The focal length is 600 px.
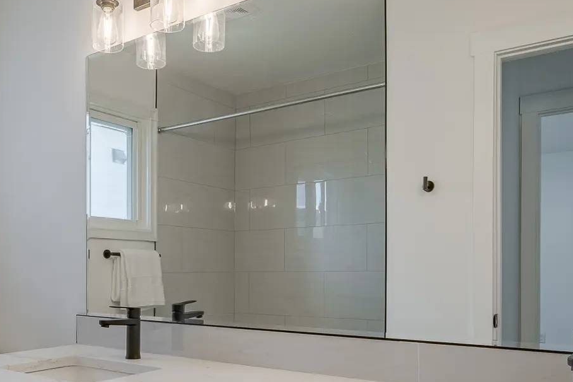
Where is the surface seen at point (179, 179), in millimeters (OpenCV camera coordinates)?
(-336, -30, 1844)

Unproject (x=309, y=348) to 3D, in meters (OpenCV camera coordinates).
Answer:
(0.05, 0.40, 1.51)

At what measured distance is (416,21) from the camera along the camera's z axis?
4.89ft

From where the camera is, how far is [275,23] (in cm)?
172

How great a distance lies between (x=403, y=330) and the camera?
1398mm

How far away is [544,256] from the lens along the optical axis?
49.2 inches

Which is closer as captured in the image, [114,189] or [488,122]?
[488,122]

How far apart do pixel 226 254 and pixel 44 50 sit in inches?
44.9

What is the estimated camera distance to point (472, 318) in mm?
1314

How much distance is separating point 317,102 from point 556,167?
595 millimetres

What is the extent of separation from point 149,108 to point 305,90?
57 cm

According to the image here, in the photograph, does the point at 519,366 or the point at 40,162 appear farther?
the point at 40,162

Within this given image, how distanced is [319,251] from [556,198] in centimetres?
55

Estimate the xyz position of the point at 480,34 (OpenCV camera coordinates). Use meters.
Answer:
(0.39, -0.32, 1.39)

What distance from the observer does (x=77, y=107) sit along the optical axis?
2.10 m

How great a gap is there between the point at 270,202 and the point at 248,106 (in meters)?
0.29

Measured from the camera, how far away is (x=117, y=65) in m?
2.01

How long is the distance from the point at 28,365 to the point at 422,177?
1.18 meters

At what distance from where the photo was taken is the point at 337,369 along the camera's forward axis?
1.45 metres

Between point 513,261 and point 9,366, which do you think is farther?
point 9,366

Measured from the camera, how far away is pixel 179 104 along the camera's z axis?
1.88m

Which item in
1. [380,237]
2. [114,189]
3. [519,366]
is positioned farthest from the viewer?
[114,189]

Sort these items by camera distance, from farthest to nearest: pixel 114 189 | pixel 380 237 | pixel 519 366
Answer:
pixel 114 189, pixel 380 237, pixel 519 366
